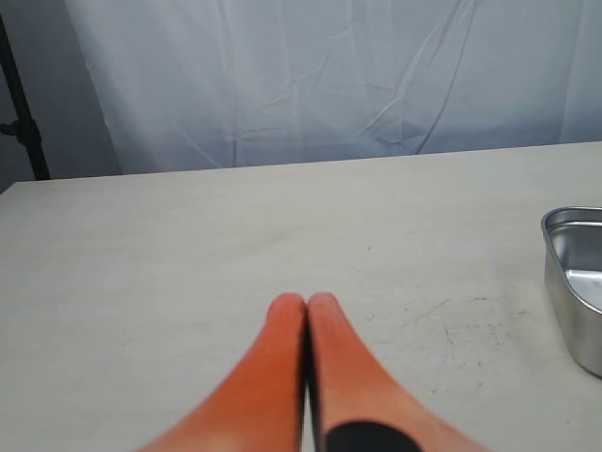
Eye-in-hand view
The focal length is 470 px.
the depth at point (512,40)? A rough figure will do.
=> 26 inches
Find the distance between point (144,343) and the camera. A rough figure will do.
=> 16 inches
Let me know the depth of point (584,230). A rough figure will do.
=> 17 inches
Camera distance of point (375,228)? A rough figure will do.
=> 21 inches
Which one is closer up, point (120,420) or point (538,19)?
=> point (120,420)
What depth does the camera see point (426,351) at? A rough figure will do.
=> 15 inches
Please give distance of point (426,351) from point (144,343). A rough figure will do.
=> 9 inches
